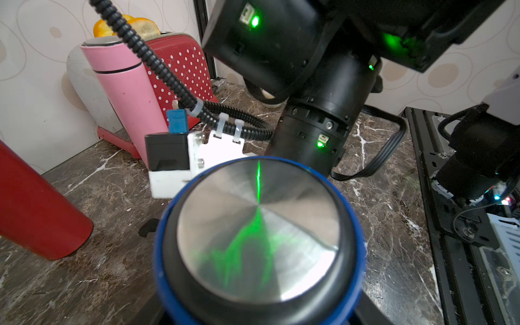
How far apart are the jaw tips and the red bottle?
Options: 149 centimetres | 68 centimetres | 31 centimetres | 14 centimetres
31 centimetres
